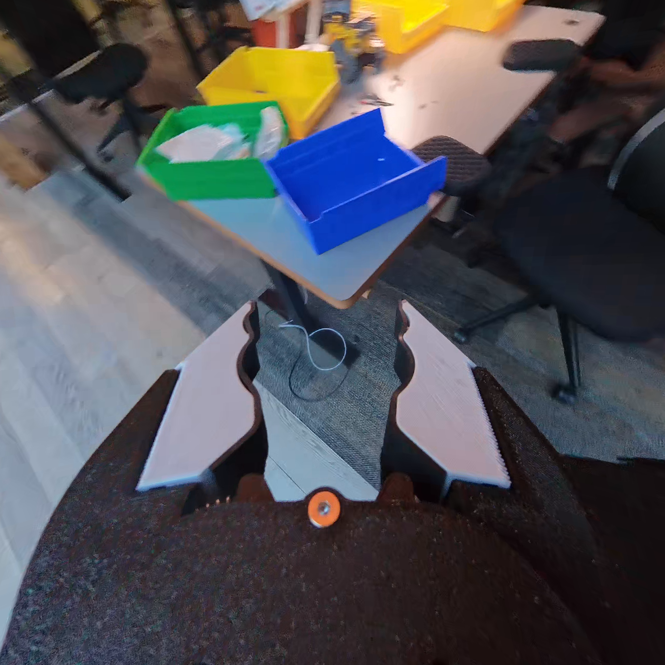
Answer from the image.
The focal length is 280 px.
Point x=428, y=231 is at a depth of 4.7 ft.
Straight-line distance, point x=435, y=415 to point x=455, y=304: 4.2 ft.
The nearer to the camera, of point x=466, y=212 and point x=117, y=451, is point x=117, y=451.
